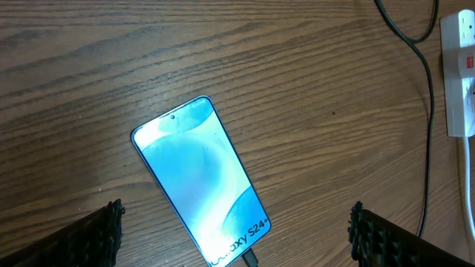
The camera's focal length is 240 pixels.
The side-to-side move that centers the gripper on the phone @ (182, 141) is 1.9 inches to the left.
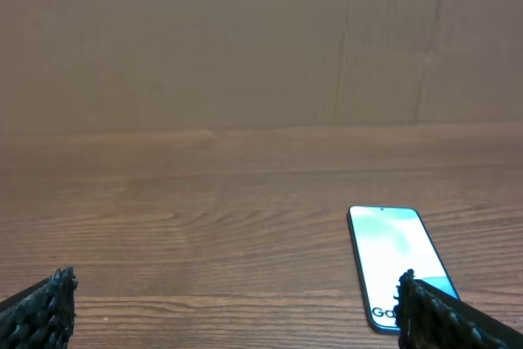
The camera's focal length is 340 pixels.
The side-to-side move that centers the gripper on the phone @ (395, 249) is 6.0 inches to the right.
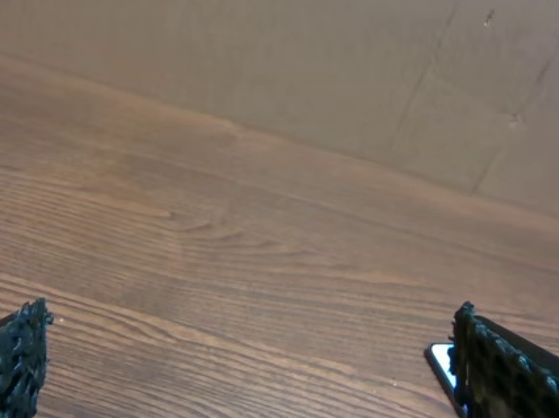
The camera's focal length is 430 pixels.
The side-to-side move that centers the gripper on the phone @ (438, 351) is 5.7 inches to the right.
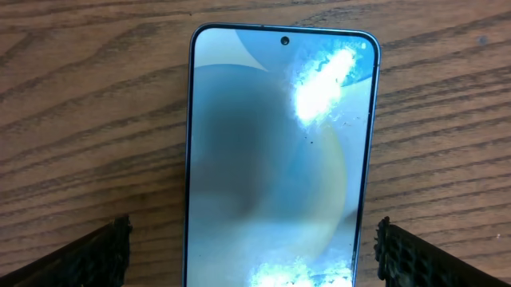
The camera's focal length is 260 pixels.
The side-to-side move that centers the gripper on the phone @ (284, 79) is 0.5 inches to the right.
